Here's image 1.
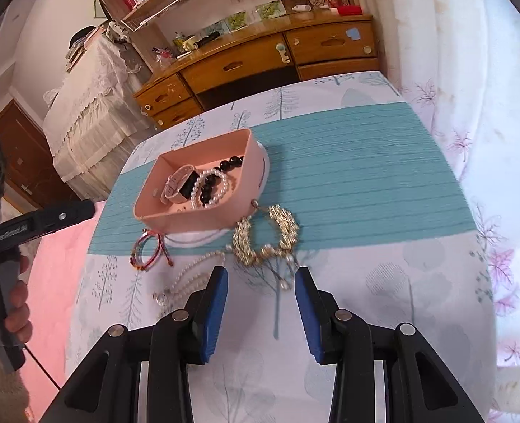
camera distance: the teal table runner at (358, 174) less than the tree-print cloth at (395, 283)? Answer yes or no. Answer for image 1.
no
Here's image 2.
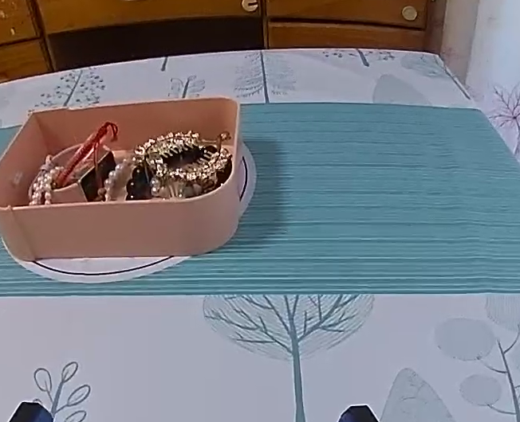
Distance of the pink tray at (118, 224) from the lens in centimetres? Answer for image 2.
29.2 centimeters
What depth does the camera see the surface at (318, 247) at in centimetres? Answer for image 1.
20.4 centimeters
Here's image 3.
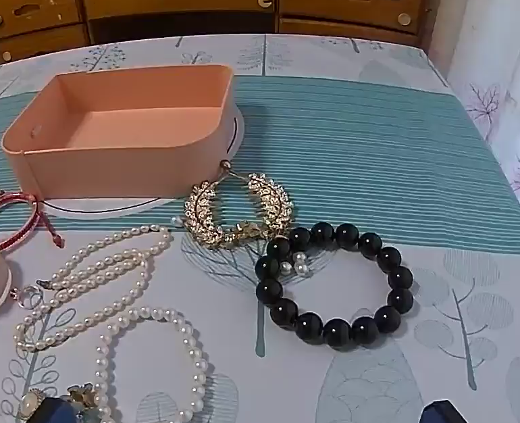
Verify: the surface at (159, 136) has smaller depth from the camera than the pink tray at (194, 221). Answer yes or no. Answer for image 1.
no
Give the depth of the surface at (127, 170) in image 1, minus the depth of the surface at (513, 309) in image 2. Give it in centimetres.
22.6 centimeters
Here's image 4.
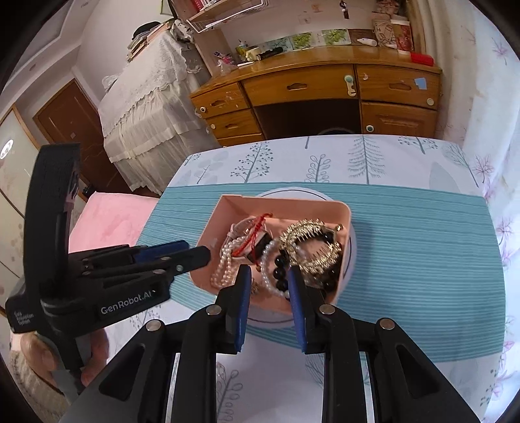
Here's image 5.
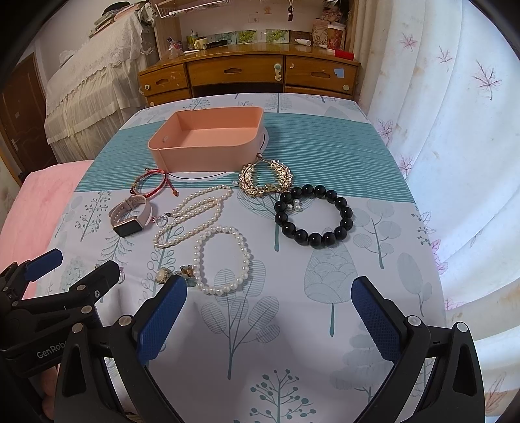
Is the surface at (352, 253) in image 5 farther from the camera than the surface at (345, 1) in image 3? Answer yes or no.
no
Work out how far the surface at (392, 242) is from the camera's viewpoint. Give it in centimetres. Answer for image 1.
17.6 centimeters
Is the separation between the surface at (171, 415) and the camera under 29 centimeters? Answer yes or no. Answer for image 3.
yes
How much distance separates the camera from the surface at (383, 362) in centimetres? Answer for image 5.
13.7 centimeters
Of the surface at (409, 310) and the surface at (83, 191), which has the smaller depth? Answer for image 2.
the surface at (409, 310)
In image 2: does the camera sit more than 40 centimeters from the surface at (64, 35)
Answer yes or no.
yes
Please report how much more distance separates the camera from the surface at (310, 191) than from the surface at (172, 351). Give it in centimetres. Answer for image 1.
18.6 centimeters
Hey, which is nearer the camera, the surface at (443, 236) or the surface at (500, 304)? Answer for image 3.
the surface at (500, 304)
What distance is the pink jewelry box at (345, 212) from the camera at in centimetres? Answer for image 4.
20.9 centimeters
